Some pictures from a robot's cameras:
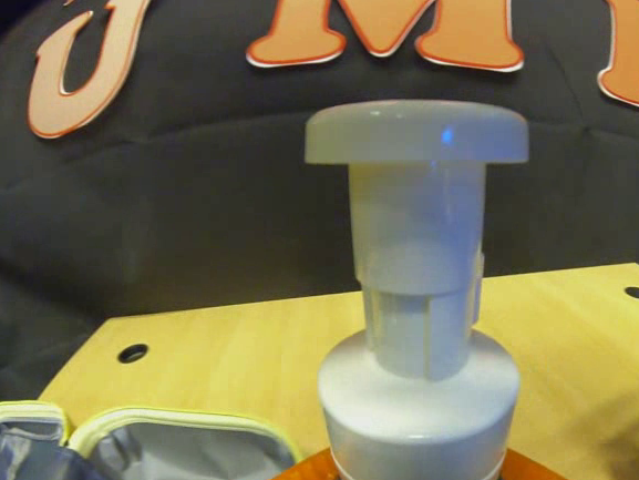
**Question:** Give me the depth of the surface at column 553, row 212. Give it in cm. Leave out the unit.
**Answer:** 50.8

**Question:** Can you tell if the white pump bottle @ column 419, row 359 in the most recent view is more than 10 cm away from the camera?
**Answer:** no

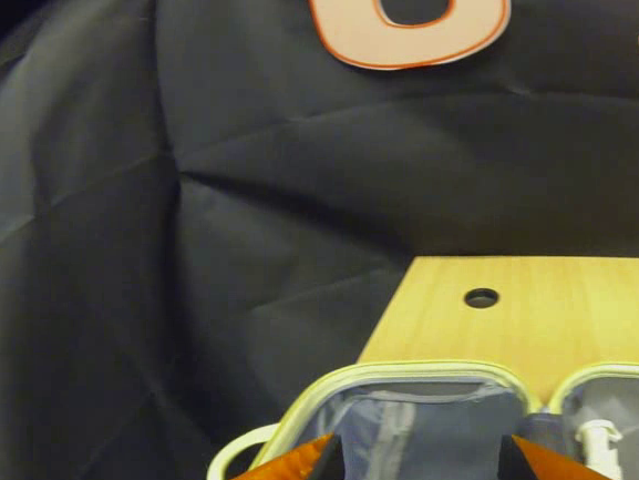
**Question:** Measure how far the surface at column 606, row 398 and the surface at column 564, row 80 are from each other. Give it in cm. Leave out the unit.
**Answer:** 43.0

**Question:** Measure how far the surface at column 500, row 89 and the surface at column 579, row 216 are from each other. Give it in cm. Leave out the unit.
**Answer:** 24.8

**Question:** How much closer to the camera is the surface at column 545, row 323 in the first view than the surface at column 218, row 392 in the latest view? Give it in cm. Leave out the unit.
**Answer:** 33.3

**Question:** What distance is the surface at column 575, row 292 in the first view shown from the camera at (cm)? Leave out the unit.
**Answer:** 47.0

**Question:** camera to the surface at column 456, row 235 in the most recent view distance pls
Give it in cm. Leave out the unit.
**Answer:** 55.2

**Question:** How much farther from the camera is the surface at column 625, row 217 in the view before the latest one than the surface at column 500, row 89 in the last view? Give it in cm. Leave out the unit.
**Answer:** 11.2

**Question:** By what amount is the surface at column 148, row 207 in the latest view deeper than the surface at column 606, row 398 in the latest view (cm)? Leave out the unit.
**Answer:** 44.5

